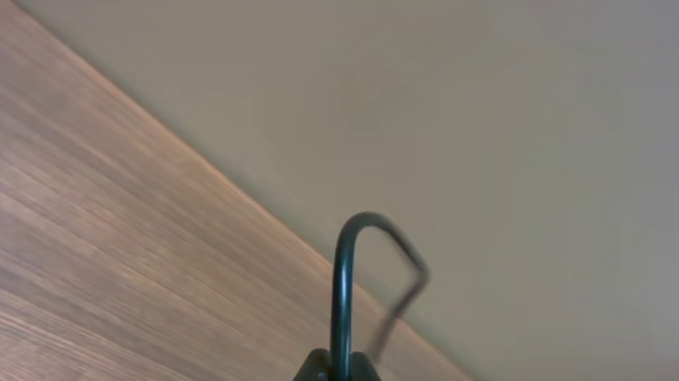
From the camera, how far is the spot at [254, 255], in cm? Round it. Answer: That's 55 cm.
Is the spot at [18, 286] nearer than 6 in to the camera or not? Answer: No
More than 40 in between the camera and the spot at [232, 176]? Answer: No
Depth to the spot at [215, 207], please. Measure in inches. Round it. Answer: Depth: 21 in.
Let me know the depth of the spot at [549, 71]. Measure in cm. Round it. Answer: It's roughly 45 cm from the lens.
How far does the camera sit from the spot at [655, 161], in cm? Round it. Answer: Estimated at 49 cm.
